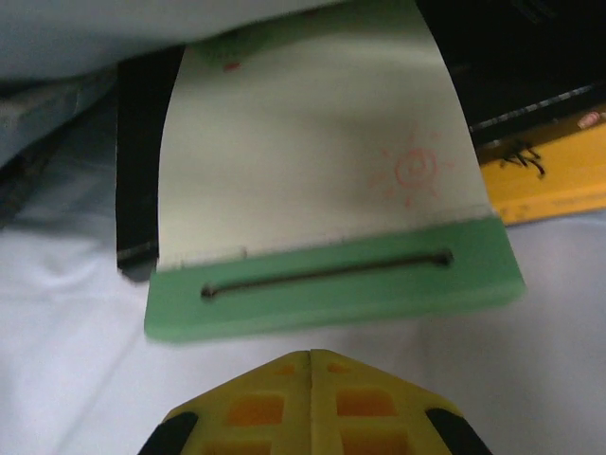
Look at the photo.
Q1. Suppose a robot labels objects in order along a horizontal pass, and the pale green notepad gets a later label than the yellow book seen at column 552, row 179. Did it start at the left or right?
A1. right

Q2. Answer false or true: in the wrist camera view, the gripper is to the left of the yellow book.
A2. true

